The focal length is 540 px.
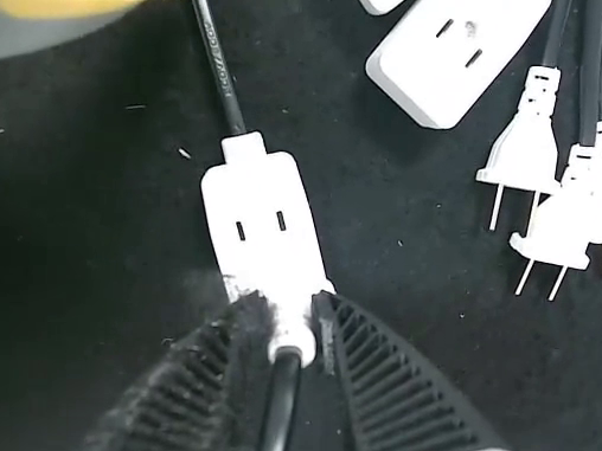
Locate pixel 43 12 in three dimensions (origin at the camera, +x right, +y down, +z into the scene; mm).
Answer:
(-43, -35, 93)

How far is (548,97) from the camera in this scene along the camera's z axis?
0.532ft

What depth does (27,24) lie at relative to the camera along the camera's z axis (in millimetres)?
94

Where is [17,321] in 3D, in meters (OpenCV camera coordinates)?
(-0.087, 0.030, 0.170)

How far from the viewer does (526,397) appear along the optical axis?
0.629 feet

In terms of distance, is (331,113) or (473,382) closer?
(331,113)

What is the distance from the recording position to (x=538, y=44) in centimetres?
16.7

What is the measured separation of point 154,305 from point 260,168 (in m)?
0.058

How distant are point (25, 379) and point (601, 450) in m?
0.206

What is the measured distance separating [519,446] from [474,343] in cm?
4.6

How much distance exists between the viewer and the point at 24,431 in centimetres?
17.7

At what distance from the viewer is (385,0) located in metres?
0.144

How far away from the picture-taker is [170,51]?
15.9cm

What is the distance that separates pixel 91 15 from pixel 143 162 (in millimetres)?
64

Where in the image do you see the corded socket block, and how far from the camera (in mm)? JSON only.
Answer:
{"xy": [258, 227], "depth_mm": 154}

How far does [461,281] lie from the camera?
0.181m

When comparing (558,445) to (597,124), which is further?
(558,445)
